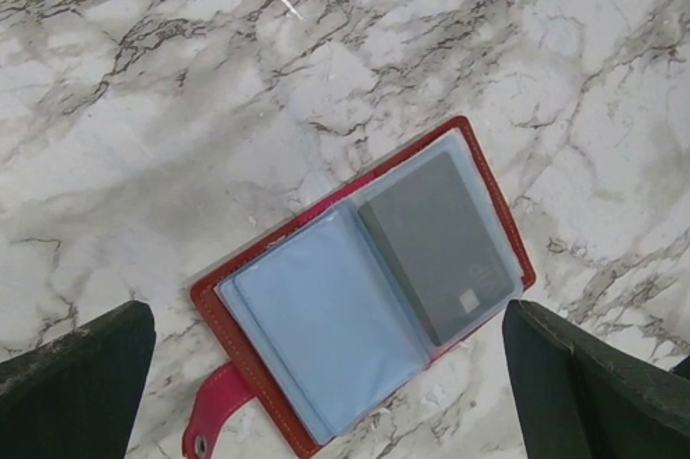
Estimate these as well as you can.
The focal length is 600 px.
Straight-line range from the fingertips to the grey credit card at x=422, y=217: 149 mm.
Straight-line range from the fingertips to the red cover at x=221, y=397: 145 mm.
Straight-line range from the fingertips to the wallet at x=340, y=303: 133 mm.
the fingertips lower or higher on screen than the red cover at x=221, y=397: Higher.
